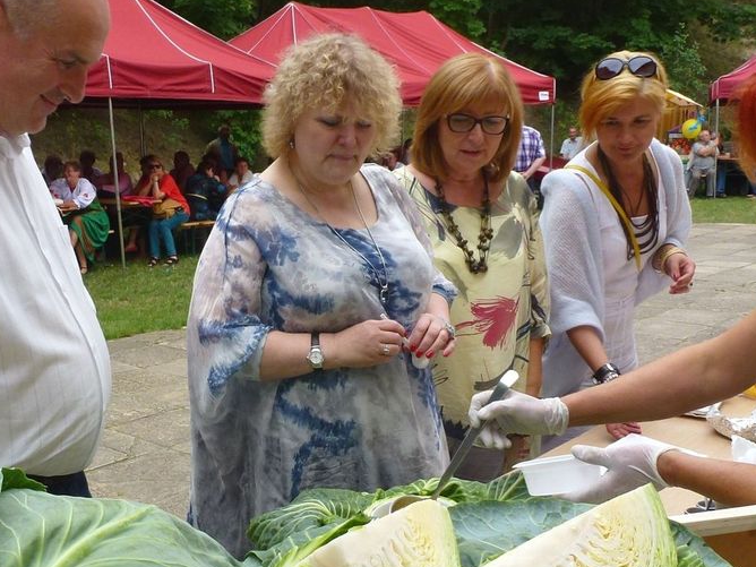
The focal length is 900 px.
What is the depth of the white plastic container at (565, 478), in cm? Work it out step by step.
Endpoints: (523, 478), (605, 469)
Actual span ~ 18.2 cm
Apparent span = sqrt((605 - 523)**2 + (478 - 469)**2) = 82 px
Distance = focal length * actual span / apparent span = 900 * 18.2 / 82 = 199.8 cm
